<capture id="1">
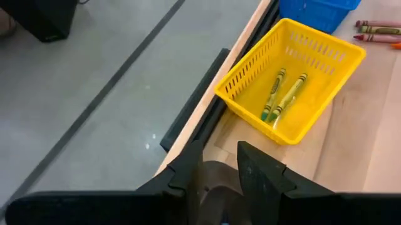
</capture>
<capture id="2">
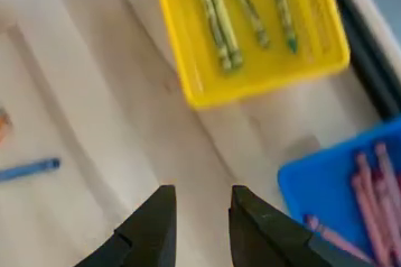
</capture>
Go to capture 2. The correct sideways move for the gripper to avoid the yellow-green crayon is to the left.
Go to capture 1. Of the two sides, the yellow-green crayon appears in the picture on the right.
